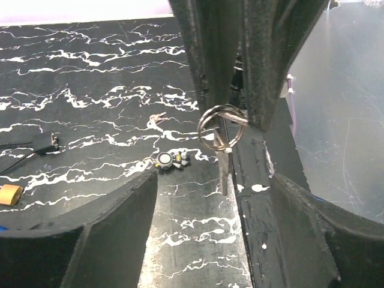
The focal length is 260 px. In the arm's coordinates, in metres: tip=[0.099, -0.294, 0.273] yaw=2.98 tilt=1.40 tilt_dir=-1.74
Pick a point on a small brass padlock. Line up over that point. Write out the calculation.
Small brass padlock: pixel (7, 194)
Where the gripper would land: (203, 248)
Offset right in the image ≈ -0.298 m
Offset up in the image ≈ 0.071 m
Image right, in the arm's axes = (cos(yaw), sin(yaw)) = (cos(2.98), sin(2.98)) = (-0.987, 0.161)
Image up, in the arm's axes = (-sin(yaw), cos(yaw)) = (-0.161, -0.987)
Move = offset right * image right + offset up * image up = -0.298 * (-0.987, 0.161) + 0.071 * (-0.161, -0.987) = (0.283, -0.118) m
Target = tip + move = (0.099, -0.294) + (0.283, -0.118) = (0.382, -0.412) m
Length of the move = sqrt(0.283^2 + (-0.118)^2) = 0.307 m
Lined up to begin with (within 0.02 m)? 0.307 >= 0.02, so no
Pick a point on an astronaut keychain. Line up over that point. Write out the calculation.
Astronaut keychain: pixel (168, 161)
Where the gripper would land: (203, 248)
Offset right in the image ≈ -0.061 m
Offset up in the image ≈ 0.131 m
Image right, in the arm's axes = (cos(yaw), sin(yaw)) = (cos(2.98), sin(2.98)) = (-0.987, 0.161)
Image up, in the arm's axes = (-sin(yaw), cos(yaw)) = (-0.161, -0.987)
Move = offset right * image right + offset up * image up = -0.061 * (-0.987, 0.161) + 0.131 * (-0.161, -0.987) = (0.039, -0.139) m
Target = tip + move = (0.099, -0.294) + (0.039, -0.139) = (0.138, -0.433) m
Length of the move = sqrt(0.039^2 + (-0.139)^2) = 0.144 m
Lined up to begin with (within 0.02 m)? 0.144 >= 0.02, so no
